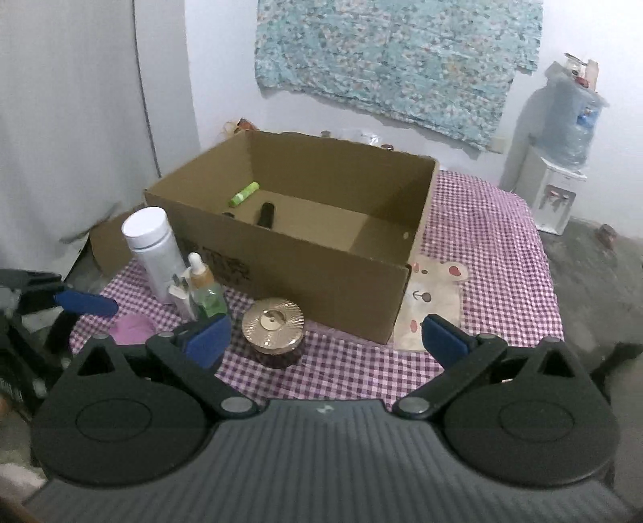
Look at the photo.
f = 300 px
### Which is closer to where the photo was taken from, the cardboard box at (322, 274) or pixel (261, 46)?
the cardboard box at (322, 274)

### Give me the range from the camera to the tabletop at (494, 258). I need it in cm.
39.0cm

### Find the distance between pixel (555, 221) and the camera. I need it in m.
1.176m

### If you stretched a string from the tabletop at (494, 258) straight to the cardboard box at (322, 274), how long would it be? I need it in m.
0.282m

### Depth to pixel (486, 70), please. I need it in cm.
106.0cm

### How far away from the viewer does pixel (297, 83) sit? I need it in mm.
1382mm

